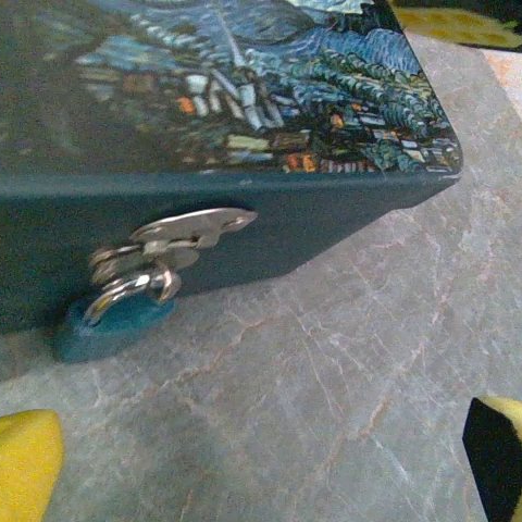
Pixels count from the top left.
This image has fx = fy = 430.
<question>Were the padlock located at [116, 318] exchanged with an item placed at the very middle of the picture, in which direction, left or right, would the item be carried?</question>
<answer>left</answer>
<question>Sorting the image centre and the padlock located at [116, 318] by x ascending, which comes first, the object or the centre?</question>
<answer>the object</answer>
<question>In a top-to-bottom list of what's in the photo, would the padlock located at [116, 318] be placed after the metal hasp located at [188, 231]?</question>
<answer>yes</answer>
